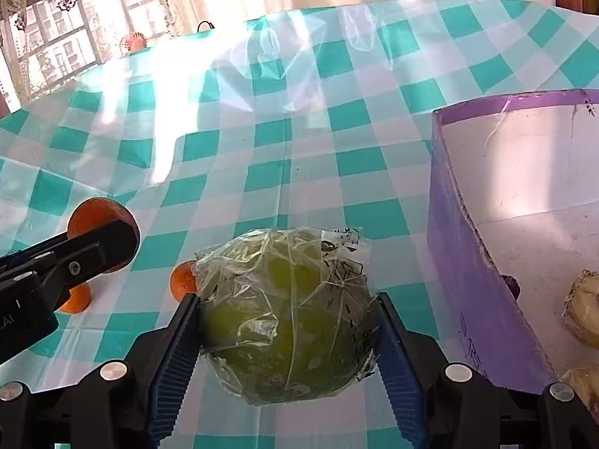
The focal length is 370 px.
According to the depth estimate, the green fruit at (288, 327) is 9 cm from the camera.
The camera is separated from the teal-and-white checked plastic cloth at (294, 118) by 55 cm.
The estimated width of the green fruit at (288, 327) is 5 cm.
